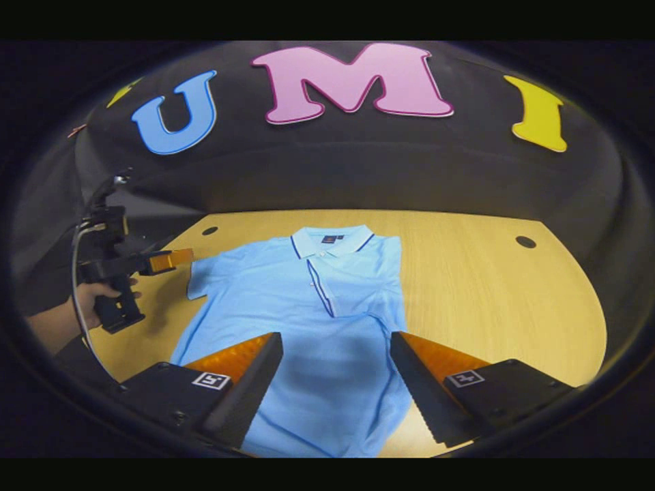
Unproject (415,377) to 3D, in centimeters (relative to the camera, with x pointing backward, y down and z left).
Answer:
(-8.2, 8.1, -4.9)

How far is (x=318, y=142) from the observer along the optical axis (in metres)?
0.409

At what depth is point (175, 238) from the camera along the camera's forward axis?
0.695 m

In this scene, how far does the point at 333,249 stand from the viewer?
0.437 meters

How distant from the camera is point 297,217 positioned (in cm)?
60.0

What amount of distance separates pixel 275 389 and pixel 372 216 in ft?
1.651

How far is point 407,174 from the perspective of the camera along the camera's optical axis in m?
0.443

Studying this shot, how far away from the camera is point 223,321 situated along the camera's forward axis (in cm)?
30.5

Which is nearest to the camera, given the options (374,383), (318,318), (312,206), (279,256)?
(374,383)

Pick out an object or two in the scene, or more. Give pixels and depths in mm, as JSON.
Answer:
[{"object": "light blue shirt", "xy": [312, 320], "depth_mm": 295}, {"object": "wooden table", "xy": [482, 293], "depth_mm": 273}]

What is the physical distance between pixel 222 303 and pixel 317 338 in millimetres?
207

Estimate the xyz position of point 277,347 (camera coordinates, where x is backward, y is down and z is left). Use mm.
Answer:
(-130, 83, 37)

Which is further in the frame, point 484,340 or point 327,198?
point 327,198

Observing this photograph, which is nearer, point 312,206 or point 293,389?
point 293,389

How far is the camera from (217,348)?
254 millimetres

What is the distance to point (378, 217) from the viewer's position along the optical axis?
53.9cm

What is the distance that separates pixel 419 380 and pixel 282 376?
0.691 feet

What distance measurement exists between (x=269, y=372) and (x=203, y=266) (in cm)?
44.4
